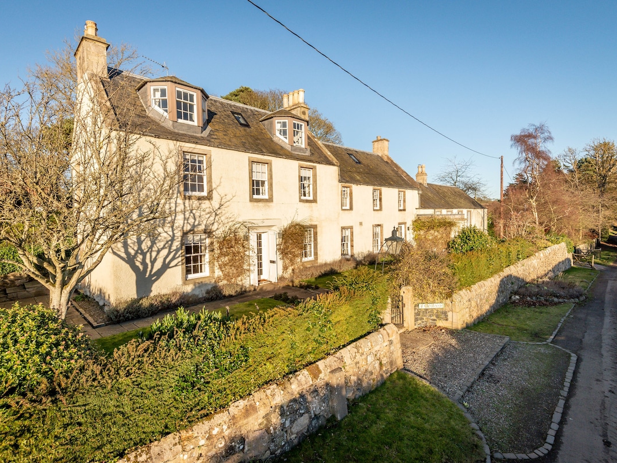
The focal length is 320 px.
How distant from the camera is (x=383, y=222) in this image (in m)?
24.0

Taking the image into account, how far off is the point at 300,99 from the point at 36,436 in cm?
2047

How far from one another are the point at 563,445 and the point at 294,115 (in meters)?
16.1

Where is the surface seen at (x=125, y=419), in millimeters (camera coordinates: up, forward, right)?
(-2296, 3822, -2241)

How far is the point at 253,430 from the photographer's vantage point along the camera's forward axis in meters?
4.92

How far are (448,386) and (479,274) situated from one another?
733 centimetres

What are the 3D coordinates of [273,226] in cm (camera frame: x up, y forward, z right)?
(24, 1574, -175)

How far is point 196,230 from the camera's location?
12.7 meters

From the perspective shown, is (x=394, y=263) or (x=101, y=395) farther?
(x=394, y=263)

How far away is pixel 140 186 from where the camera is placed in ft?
34.9

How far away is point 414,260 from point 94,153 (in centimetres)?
986

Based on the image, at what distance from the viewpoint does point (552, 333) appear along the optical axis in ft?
39.9

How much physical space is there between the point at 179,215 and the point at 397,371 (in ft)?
30.6

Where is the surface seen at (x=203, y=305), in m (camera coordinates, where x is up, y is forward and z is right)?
(-2.83, 12.07, -4.03)

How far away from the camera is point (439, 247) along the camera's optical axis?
18.0 meters

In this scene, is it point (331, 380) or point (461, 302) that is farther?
point (461, 302)

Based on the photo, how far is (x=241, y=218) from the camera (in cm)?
1431

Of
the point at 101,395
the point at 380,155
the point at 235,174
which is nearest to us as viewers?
the point at 101,395

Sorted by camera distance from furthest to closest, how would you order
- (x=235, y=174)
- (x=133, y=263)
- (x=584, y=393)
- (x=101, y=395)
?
(x=235, y=174)
(x=133, y=263)
(x=584, y=393)
(x=101, y=395)

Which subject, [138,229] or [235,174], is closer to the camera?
[138,229]

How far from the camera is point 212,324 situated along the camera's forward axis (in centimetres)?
547

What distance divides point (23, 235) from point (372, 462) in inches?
293

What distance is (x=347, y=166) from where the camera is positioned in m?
22.8
